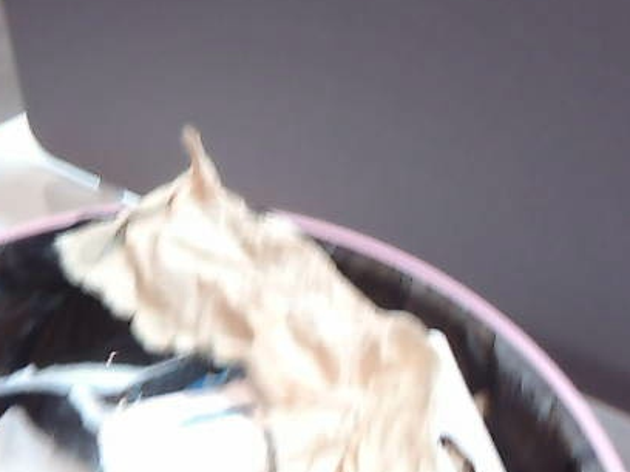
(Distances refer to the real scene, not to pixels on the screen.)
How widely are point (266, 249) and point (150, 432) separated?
0.073m

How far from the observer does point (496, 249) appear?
0.493 metres

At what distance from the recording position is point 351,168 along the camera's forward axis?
1.717 feet

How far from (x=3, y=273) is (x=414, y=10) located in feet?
0.978

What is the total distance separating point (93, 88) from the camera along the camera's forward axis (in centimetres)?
62.8

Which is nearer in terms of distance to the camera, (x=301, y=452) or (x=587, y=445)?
(x=301, y=452)

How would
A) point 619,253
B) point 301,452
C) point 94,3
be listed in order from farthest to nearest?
point 94,3 > point 619,253 > point 301,452

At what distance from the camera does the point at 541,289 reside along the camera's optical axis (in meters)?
0.491

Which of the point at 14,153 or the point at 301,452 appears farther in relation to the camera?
the point at 14,153

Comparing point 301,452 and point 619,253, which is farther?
point 619,253

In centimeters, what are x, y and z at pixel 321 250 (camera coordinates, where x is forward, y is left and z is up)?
(25.8, -0.3, -0.5)

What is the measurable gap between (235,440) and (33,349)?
8.9 centimetres

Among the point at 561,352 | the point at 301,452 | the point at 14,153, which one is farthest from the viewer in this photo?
the point at 14,153

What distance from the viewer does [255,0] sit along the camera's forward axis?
491mm

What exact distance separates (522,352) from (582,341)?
0.296 metres

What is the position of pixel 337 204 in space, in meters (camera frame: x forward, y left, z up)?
(0.547, -0.017, 0.024)

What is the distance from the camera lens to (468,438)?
0.214 meters

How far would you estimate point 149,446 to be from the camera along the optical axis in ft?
0.637

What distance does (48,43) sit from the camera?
627mm

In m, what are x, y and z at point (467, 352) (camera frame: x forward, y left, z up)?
(0.234, -0.050, -0.039)

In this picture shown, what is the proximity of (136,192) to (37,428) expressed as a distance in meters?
0.480

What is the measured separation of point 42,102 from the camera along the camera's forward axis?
2.222 ft

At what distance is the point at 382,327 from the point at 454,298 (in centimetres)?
3.9
